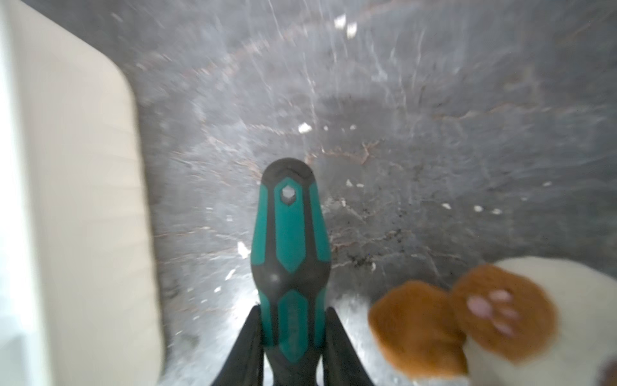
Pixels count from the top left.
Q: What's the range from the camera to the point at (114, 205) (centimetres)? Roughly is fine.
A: 12
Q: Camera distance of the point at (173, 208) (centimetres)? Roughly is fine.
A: 14
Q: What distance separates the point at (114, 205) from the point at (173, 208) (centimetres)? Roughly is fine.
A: 3
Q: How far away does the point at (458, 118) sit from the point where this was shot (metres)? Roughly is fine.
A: 0.10
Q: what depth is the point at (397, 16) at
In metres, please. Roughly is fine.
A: 0.11
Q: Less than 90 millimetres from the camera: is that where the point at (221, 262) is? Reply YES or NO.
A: NO
